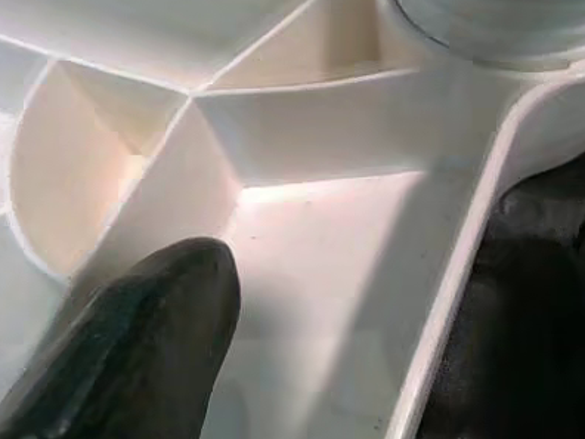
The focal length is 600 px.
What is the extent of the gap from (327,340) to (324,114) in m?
0.05

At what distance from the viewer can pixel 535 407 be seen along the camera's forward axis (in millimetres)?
109

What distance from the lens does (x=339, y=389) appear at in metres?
0.12

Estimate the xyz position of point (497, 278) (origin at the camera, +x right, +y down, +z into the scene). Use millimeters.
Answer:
(43, 13, 125)

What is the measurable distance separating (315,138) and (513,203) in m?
0.05

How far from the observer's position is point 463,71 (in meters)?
0.11

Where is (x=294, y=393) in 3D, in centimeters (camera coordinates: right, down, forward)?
(0.1, 3.4, 12.1)

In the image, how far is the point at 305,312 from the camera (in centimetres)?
12.8

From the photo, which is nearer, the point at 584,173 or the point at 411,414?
the point at 411,414

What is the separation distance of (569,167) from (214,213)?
0.08 meters

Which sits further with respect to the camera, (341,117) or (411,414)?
(341,117)

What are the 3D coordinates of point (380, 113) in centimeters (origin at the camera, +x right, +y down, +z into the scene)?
(1.8, -2.2, 12.4)

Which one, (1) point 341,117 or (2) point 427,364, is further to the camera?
(1) point 341,117

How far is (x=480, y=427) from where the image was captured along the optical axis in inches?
4.40

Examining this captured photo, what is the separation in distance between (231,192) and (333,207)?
0.080 feet

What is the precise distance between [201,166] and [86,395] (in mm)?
75

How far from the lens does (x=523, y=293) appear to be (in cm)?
12.1

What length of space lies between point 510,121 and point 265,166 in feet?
0.21

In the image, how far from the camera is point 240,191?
0.479ft

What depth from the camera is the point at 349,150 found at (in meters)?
0.13

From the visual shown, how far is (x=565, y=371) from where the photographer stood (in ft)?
0.35
